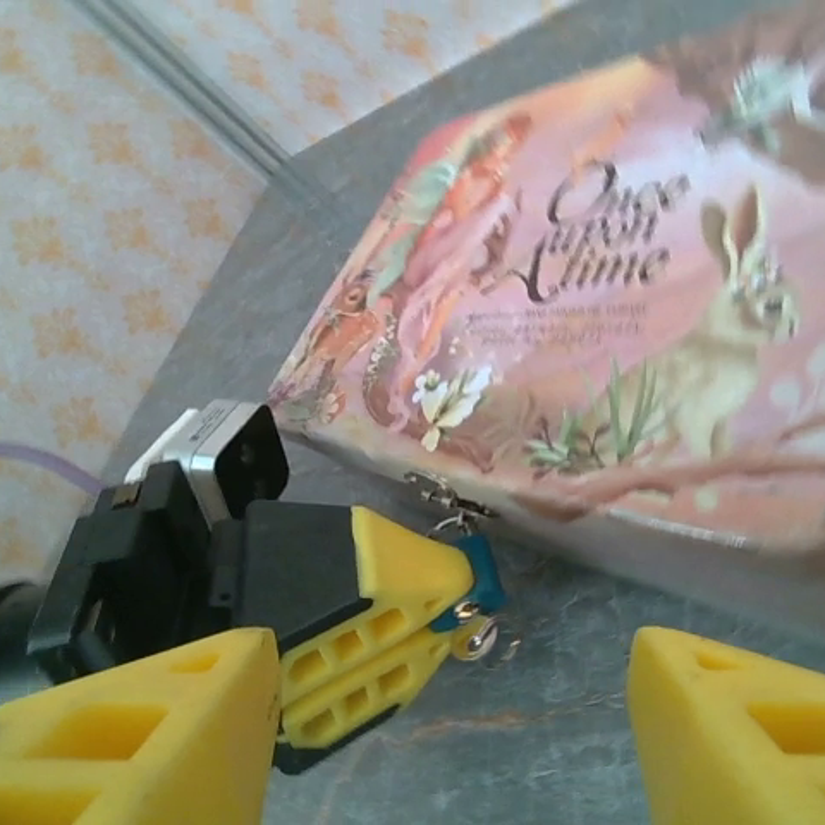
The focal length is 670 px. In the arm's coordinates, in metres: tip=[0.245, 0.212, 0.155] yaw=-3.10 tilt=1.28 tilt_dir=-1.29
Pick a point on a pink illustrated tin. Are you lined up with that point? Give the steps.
Pink illustrated tin: pixel (641, 308)
Going straight down, the gripper lands at: (641, 752)
Offset right in the picture ≈ 0.025 m
Offset up in the picture ≈ 0.108 m
Picture right, in the arm's axes = (cos(yaw), sin(yaw)) = (cos(-3.10), sin(-3.10)) = (-0.999, -0.042)
Picture up, in the arm's axes = (-sin(yaw), cos(yaw)) = (0.042, -0.999)
Move = offset right × picture right + offset up × picture up = 0.025 × (-0.999, -0.042) + 0.108 × (0.042, -0.999) = (-0.020, -0.109) m
New position = tip + move = (0.245, 0.212) + (-0.020, -0.109) = (0.225, 0.103) m
Distance to move = √((-0.020)² + (-0.109)²) = 0.111 m
Lined up (within 0.02 m)? 0.111 ≥ 0.02, so no
